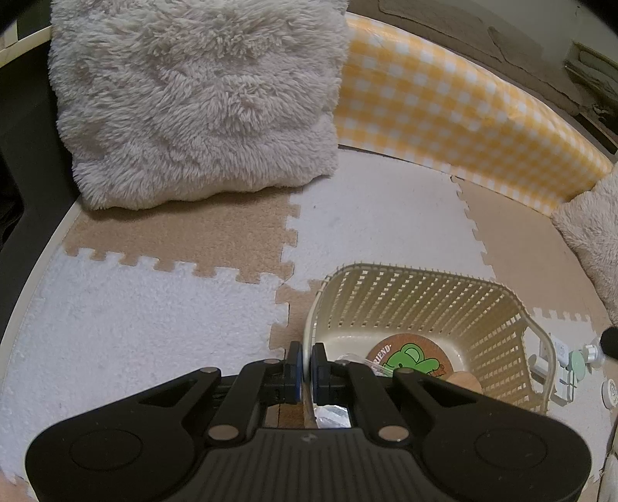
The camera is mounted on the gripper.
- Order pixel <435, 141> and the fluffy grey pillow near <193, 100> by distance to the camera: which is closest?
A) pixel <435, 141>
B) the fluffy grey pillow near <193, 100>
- B
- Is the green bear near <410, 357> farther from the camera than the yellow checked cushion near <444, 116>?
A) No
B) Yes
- A
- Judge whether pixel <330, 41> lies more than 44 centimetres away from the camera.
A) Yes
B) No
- B
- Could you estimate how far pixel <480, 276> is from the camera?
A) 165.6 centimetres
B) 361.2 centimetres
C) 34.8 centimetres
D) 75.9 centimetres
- C
